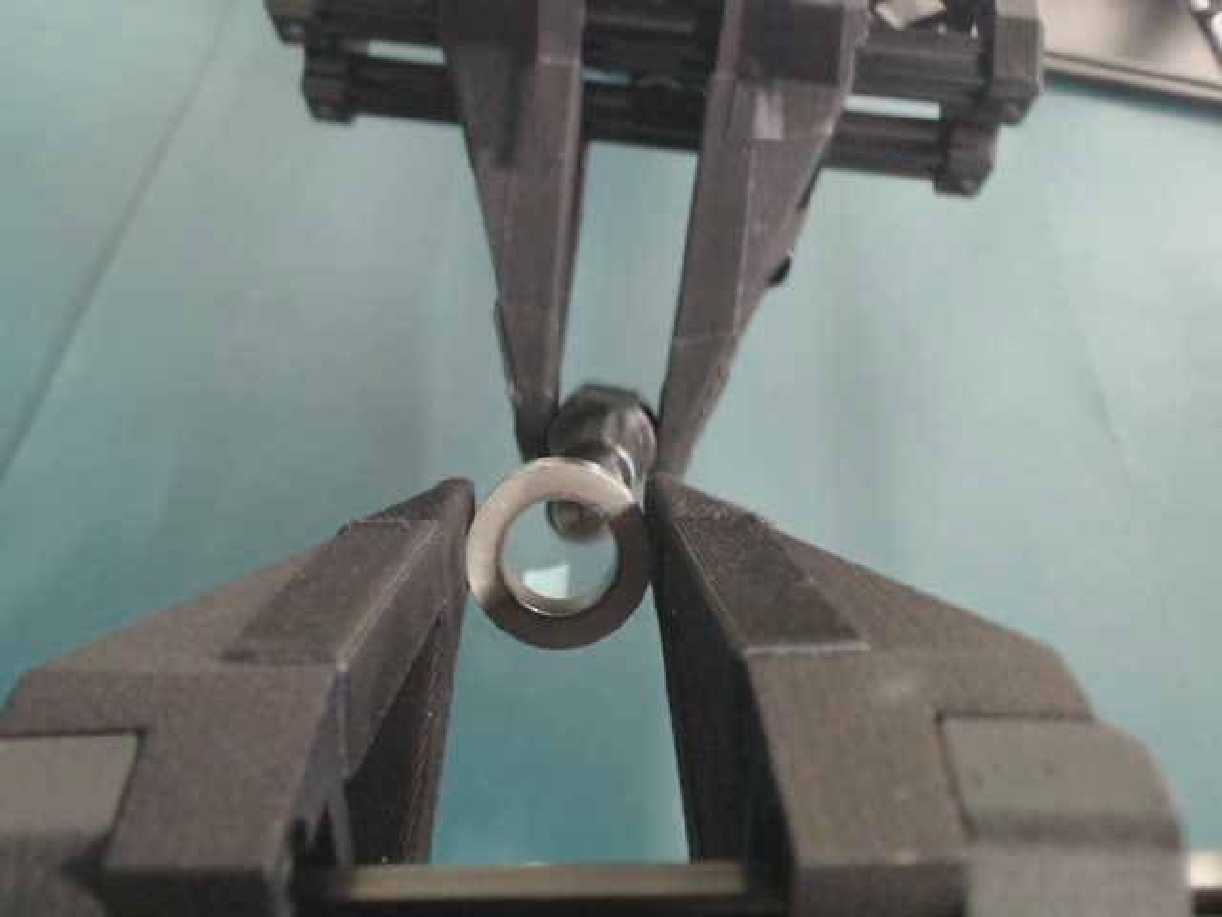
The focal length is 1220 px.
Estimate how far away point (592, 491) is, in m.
0.16
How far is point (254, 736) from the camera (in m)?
0.08
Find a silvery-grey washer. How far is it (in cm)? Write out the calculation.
Position in the image: (537, 619)
Edge pixels: (494, 620), (626, 488)
Apparent size = √((626 − 494)² + (620 − 488)²) = 187 px
Real size ≈ 2.4 cm
Depth = focal length × real size / apparent size = 1220 × 2.4 / 187 = 15.7 cm
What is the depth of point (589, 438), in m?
0.19
